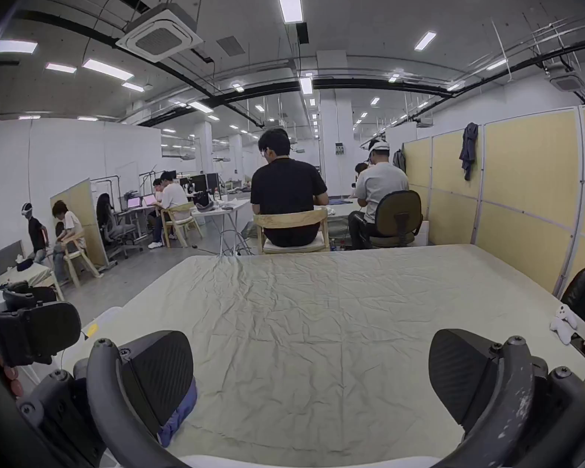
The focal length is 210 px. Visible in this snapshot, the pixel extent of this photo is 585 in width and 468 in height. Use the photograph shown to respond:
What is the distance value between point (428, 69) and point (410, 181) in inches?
242.03

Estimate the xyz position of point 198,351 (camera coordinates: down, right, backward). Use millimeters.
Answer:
(373, -309, -569)

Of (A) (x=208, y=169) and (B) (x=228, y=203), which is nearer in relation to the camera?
(B) (x=228, y=203)

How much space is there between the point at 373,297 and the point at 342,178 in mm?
6127

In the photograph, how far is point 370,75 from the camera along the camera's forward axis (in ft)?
16.437

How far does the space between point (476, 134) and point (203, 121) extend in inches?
328.41

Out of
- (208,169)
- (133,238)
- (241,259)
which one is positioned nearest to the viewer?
(241,259)

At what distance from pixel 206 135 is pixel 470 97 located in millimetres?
9619

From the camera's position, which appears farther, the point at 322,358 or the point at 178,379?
the point at 322,358

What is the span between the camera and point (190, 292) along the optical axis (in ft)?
3.024

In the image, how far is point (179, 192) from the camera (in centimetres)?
312.8

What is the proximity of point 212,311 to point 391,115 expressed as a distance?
8.182 m

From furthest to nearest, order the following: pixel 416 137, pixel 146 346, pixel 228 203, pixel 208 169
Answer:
pixel 208 169
pixel 416 137
pixel 228 203
pixel 146 346

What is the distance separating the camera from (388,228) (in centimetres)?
150.9

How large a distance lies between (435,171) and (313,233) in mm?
1769

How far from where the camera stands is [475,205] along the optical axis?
1349mm

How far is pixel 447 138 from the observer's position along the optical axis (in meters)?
1.686

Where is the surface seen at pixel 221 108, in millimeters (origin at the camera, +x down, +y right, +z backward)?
(-4672, -2787, -6753)

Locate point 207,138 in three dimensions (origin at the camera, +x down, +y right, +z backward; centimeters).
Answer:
(-358.4, -330.1, -713.5)

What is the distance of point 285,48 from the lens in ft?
15.658

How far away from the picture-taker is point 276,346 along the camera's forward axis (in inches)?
22.94

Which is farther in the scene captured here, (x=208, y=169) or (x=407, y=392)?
(x=208, y=169)

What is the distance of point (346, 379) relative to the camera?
1.439 feet
